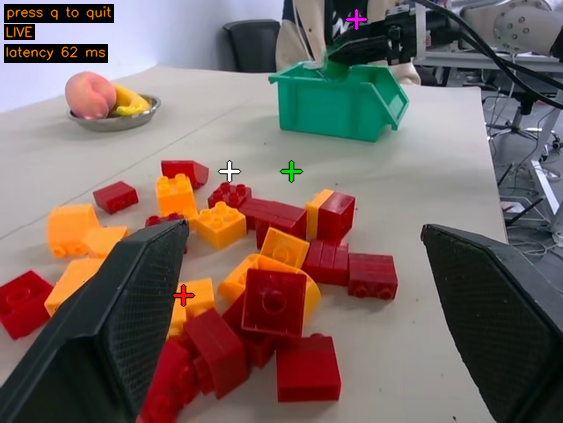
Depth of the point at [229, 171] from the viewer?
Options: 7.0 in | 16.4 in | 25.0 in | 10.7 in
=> 16.4 in
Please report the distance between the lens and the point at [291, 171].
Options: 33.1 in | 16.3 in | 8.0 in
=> 16.3 in
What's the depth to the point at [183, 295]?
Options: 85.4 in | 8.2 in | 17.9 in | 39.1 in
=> 8.2 in
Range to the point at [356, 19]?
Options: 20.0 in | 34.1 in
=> 34.1 in
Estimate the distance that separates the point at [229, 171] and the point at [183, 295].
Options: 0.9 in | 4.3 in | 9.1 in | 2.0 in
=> 9.1 in
